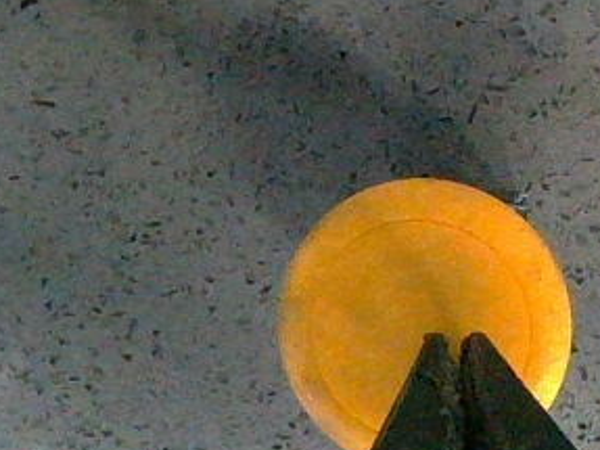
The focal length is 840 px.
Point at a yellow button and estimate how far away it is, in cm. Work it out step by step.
Location: (423, 256)
Opposite edges: (281, 345), (559, 269)
Apparent span = sqrt((559 - 281)^2 + (345 - 269)^2) = 288 px
Physical span ≈ 3.6 cm
Depth = focal length * physical span / apparent span = 840 * 3.6 / 288 = 10.5 cm
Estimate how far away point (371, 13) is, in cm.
17.6
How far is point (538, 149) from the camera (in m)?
0.170
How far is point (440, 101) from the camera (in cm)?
17.3
